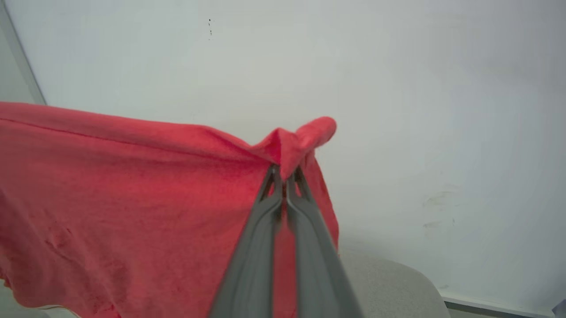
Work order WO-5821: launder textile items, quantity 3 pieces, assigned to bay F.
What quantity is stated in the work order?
3 pieces
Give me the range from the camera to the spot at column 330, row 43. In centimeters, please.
It's roughly 49.0 cm from the lens.
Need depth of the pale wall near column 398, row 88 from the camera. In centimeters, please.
It's 49.6 cm away.
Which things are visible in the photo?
The photo shows a red cloth, the grey jaws of a gripper, a pale wall and a rounded grey surface.
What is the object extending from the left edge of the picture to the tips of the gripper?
It is a piece of red fabric.
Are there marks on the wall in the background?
Yes, there are some marks on the wall.
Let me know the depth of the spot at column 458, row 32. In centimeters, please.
Close to 42.5 cm.
